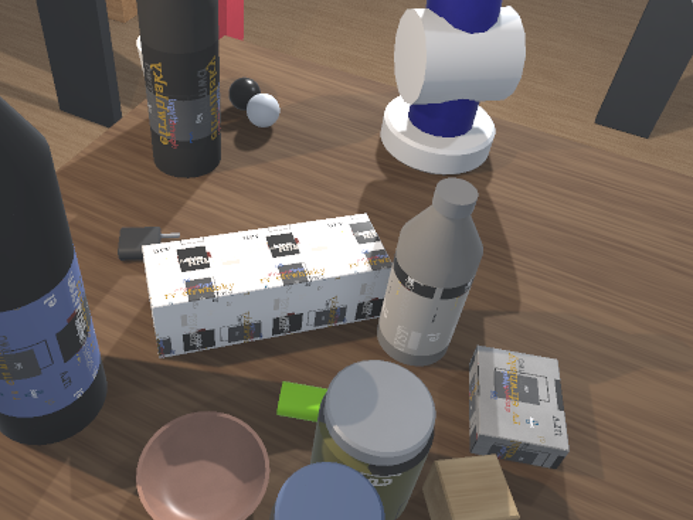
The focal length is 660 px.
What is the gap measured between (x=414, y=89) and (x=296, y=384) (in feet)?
1.152

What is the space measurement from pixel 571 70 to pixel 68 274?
104.84 inches

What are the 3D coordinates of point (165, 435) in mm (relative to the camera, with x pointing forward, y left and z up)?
(485, 135, -130)

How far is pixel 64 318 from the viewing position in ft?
1.360

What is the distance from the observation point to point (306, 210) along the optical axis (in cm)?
70.0

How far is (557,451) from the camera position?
1.666 ft

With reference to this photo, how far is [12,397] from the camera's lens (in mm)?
436

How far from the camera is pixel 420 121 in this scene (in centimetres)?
76.0

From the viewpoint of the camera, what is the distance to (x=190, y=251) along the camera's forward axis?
1.793 feet

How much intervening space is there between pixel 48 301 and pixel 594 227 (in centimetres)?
56.6

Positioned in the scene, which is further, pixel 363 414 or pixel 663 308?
pixel 663 308

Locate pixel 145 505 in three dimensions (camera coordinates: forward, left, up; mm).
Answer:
(444, 137, -166)

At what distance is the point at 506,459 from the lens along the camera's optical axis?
526 millimetres

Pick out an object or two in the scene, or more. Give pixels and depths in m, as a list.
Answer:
- ball [262, 109]: 0.766 m
- cube [469, 502]: 0.450 m
- plug [299, 401]: 0.521 m

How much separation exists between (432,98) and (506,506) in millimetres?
424

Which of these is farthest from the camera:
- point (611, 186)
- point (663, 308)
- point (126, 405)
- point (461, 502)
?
point (611, 186)

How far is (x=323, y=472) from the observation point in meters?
0.361

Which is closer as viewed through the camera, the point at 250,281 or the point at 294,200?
the point at 250,281
